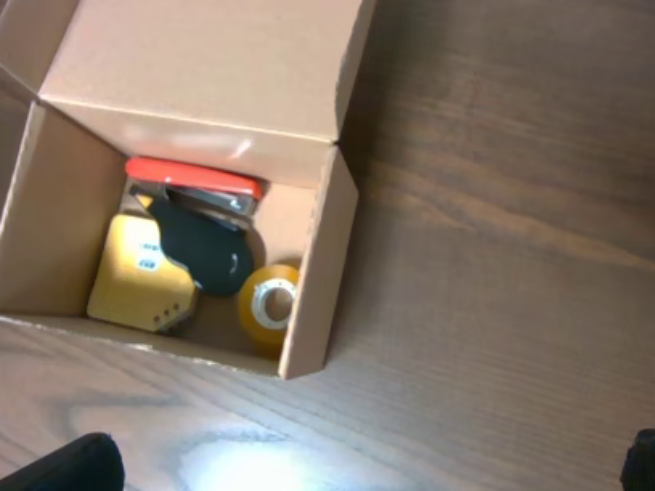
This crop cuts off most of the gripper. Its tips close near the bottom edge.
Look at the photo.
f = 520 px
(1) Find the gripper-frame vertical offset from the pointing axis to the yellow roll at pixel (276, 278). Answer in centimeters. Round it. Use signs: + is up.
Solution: -8
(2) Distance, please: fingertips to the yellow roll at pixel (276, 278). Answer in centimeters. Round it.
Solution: 28
